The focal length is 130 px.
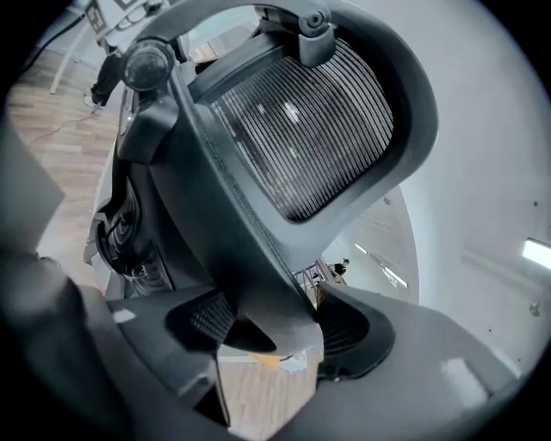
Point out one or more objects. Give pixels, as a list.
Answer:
- mesh headrest [311, 129]

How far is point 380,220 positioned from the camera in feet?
11.526

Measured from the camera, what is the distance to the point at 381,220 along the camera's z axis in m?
3.441

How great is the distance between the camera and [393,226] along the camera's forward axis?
2.985 m
